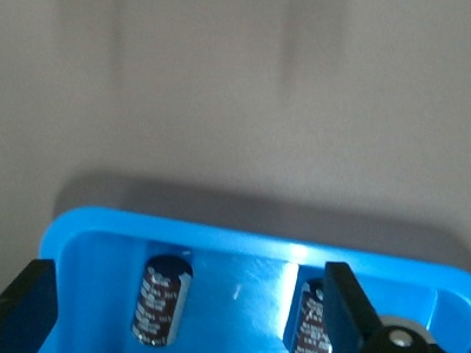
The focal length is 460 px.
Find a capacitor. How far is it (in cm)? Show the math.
Position in the image: (166, 278)
Endpoints: (149, 345), (172, 255)
Apparent span = √((172 - 149)² + (345 - 255)²) = 93 px
Actual span ≈ 5.4 cm
Distance = focal length · actual span / apparent span = 460 · 5.4 / 93 = 26.7 cm
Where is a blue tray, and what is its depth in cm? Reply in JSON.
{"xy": [231, 344], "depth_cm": 29.7}
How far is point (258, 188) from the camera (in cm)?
27.5
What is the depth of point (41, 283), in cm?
13.9
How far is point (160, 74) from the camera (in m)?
0.267
